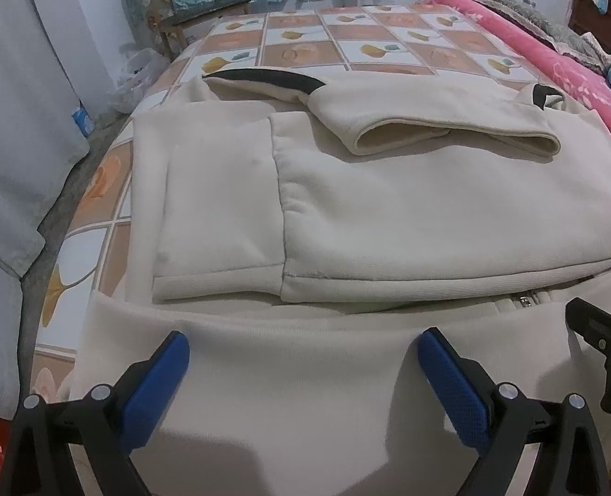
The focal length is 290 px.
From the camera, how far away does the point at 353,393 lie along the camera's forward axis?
10.5 centimetres

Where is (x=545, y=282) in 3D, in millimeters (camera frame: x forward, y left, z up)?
(111, -128, -17)

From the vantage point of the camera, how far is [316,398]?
10.6 centimetres

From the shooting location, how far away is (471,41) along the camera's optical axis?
331 millimetres

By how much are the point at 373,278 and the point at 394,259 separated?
0.042ft

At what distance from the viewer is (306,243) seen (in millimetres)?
126

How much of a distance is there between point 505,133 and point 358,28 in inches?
13.15

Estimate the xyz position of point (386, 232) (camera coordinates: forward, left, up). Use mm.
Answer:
(128, -37, 7)

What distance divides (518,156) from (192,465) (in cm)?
26.9

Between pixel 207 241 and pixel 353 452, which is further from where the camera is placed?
pixel 207 241

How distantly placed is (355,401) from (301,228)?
0.079 m

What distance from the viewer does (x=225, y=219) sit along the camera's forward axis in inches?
5.34

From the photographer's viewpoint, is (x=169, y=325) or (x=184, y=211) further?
(x=184, y=211)

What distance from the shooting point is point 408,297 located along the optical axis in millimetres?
116

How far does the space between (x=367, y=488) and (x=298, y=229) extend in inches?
4.65

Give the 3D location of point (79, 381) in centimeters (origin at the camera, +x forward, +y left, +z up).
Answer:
(9.7, 11.3, -6.6)

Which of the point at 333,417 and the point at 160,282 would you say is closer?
the point at 333,417

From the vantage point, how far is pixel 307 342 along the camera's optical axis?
0.116 m

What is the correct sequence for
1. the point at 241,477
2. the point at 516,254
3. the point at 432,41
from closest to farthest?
the point at 241,477
the point at 516,254
the point at 432,41

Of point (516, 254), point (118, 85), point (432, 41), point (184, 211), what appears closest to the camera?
point (516, 254)

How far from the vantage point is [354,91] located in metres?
0.176

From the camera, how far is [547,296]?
11.2 cm
